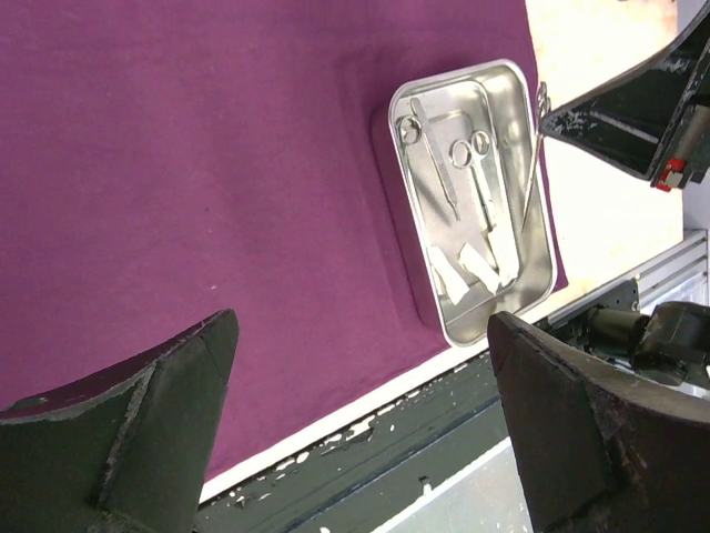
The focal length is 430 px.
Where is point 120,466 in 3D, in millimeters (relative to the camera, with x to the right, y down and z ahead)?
(-45, 37, 79)

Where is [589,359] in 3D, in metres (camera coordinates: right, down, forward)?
(0.052, 0.021, 0.099)

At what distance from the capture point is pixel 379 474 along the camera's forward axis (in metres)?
0.43

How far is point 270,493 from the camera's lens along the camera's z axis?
37.3cm

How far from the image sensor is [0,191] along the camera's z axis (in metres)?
0.26

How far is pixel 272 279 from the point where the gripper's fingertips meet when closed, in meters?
0.21

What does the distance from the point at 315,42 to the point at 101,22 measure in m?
0.15

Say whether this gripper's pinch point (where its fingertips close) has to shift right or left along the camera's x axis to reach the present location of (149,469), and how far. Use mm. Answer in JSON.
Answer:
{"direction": "left", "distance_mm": 45}

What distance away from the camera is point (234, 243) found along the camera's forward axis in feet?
1.09

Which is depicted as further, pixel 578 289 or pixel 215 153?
pixel 578 289

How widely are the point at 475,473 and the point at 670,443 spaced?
48.6 centimetres

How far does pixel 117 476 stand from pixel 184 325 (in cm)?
25.8

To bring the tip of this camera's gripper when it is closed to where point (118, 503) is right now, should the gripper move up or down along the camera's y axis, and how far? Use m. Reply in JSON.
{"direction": "down", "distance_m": 0.024}

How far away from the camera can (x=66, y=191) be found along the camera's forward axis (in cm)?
27.6

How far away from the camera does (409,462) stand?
1.443 ft

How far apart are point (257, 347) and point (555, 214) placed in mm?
376

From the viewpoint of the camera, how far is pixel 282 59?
333mm

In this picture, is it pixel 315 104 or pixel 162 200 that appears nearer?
pixel 162 200

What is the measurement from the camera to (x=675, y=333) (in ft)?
1.47

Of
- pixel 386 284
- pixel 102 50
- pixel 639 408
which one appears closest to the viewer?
pixel 639 408

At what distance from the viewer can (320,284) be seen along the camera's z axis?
0.37 metres

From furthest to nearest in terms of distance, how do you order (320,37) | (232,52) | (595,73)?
(595,73) > (320,37) > (232,52)

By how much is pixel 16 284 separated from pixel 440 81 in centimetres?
34.0

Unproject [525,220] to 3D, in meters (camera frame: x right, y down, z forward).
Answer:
(0.177, -0.050, 0.466)

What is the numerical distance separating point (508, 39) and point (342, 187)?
24.4 centimetres

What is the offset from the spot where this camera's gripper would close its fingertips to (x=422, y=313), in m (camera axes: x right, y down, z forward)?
(0.058, 0.026, 0.269)

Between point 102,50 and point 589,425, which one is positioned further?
point 102,50
